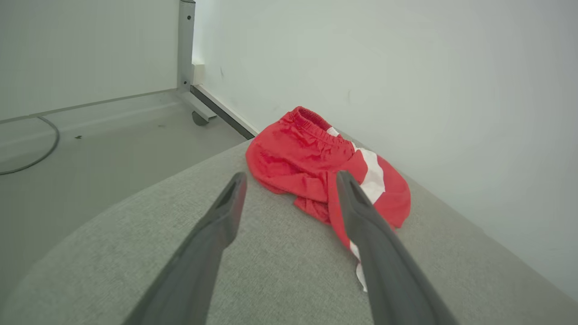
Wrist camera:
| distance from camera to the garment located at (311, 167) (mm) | 285 |
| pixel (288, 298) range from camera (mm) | 193 |
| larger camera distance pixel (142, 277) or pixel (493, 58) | pixel (493, 58) |
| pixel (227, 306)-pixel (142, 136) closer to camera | pixel (227, 306) |
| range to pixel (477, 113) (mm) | 450 |
